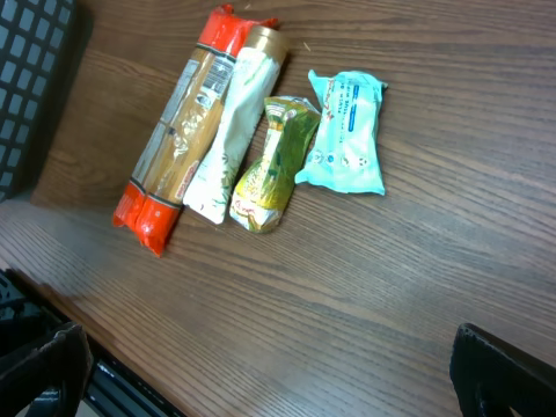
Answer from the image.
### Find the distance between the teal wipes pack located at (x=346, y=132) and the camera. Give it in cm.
35.8

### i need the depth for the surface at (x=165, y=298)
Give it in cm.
45.6

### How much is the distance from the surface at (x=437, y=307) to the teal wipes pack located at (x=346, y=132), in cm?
17.9

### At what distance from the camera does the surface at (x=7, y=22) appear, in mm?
453

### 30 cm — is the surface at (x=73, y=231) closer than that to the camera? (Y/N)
N

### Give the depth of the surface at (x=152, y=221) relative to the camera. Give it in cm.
43.4

